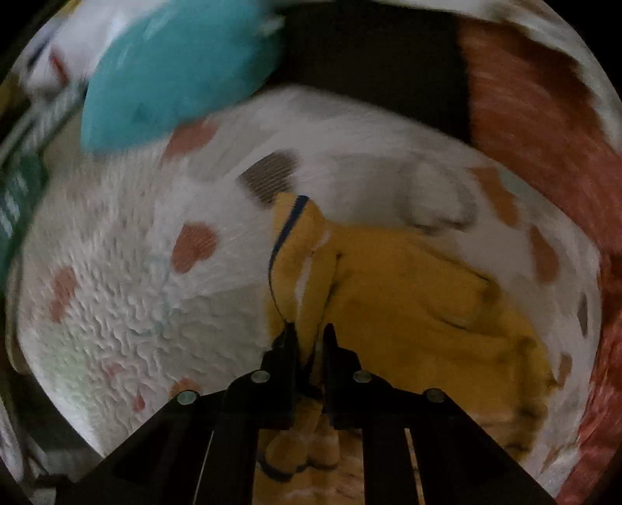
Input: How far back from the lens is the point at 466,228? Reply in plain English.
Output: 22.8 cm or so.
Input: Distance between the white bedspread @ 117,295 and the point at 229,239 please
Reply in plain English.
Output: Roughly 15.9 cm.
Input: How much distance separates the camera from the point at 472,353? Reply in plain English.
Output: That's 14.9 cm.
Input: yellow striped garment visible? Answer yes or no.
Output: Yes.
